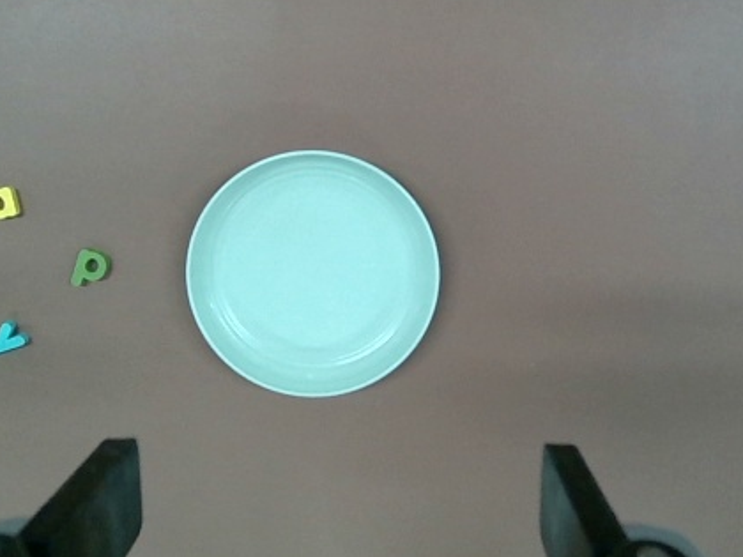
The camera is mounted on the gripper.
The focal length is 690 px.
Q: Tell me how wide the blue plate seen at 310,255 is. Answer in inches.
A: 7.8 in
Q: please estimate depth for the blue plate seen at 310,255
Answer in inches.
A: 21.9 in
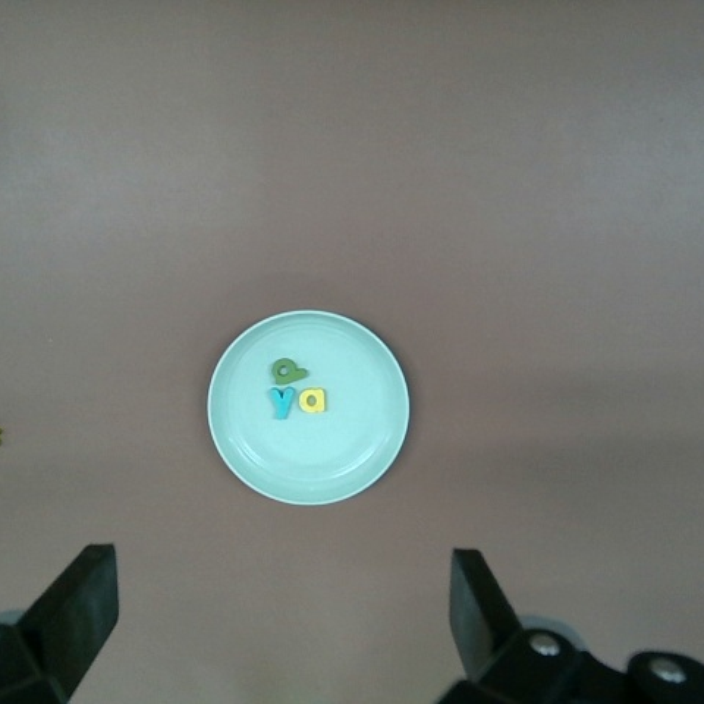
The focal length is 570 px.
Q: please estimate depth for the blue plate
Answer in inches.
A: 22.7 in
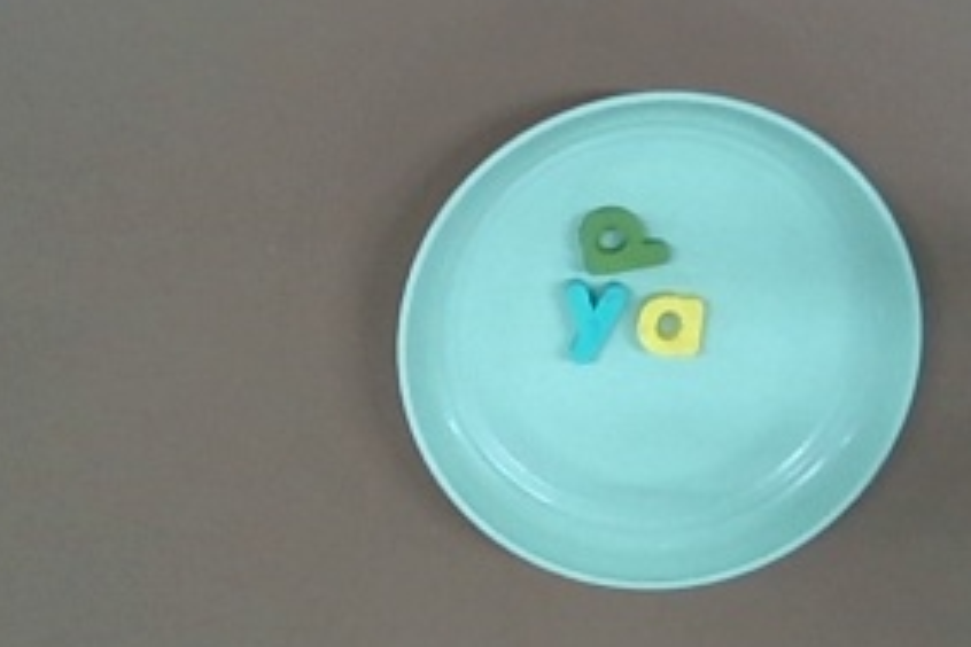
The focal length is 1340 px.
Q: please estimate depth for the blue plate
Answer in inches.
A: 21.1 in
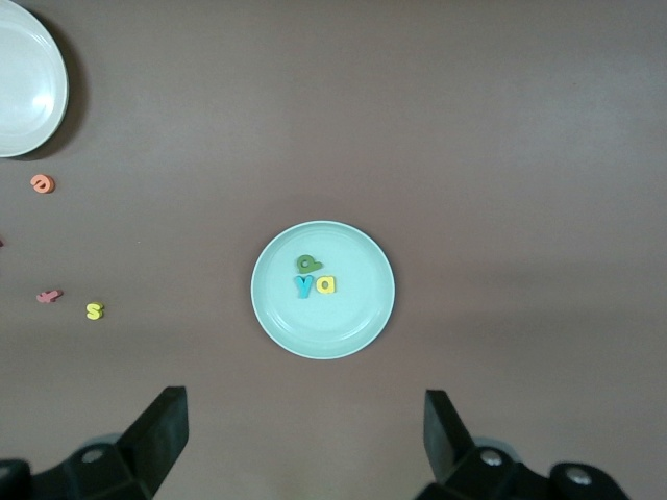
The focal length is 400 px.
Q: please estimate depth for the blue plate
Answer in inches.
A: 22.6 in
